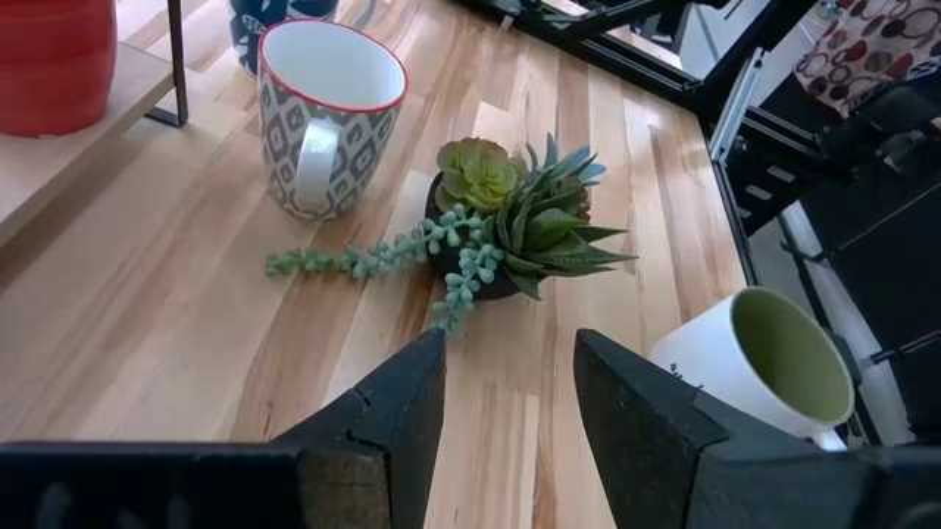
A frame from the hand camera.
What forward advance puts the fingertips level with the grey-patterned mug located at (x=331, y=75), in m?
0.235

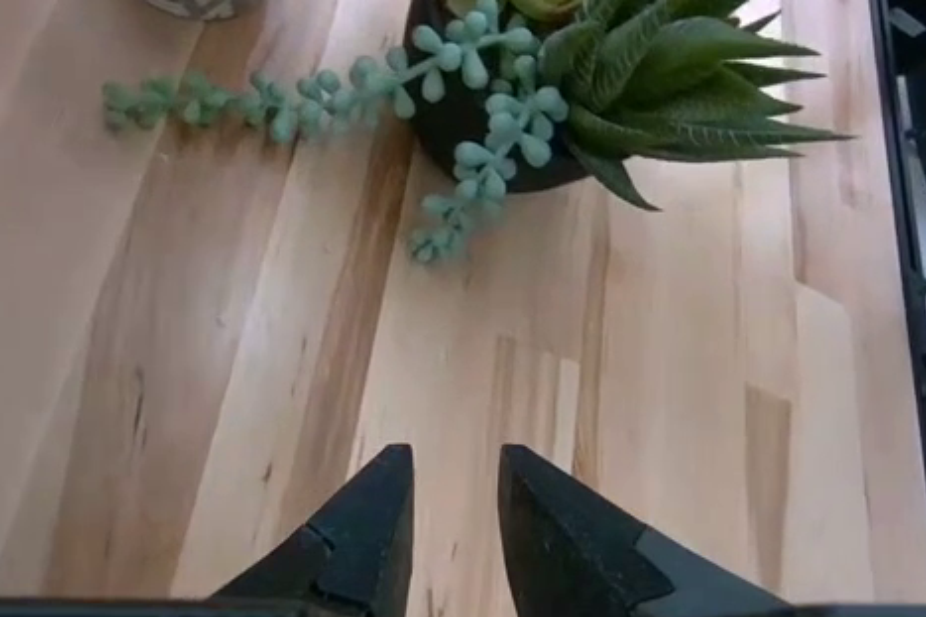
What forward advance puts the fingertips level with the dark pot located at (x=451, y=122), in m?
0.137

